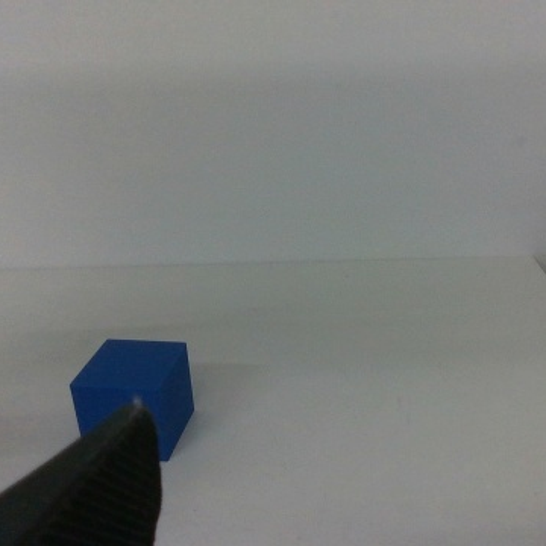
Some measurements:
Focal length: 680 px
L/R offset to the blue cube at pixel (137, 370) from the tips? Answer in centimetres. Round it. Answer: Just about 12 centimetres to the left.
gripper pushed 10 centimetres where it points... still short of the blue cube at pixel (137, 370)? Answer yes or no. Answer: Yes.
